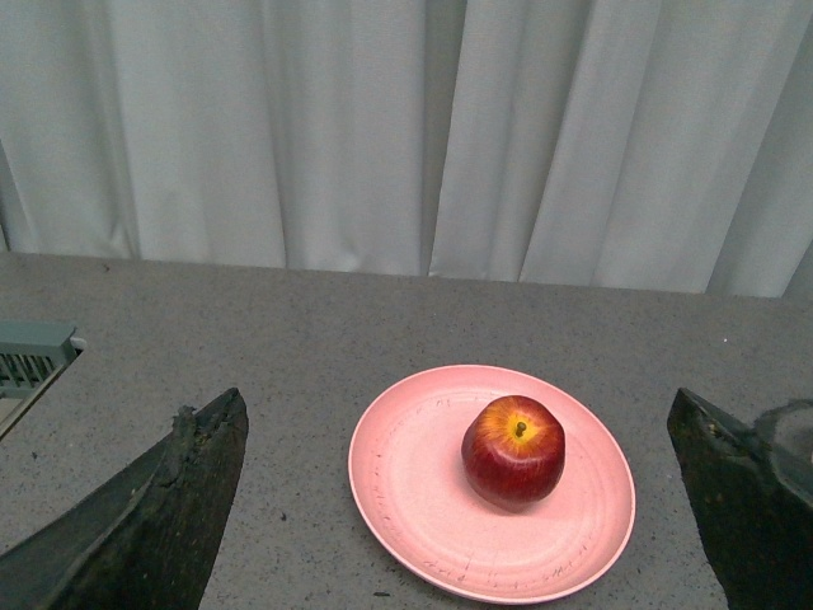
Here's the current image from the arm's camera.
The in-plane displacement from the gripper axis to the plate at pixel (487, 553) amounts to 0.049 meters to the right and 0.269 meters down.
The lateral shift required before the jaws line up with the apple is 0.067 meters to the right.
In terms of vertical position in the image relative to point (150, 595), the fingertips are further up.
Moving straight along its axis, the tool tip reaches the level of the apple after 0.187 meters.
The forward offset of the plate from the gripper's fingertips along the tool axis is 0.152 meters.
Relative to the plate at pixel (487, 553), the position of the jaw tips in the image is higher.
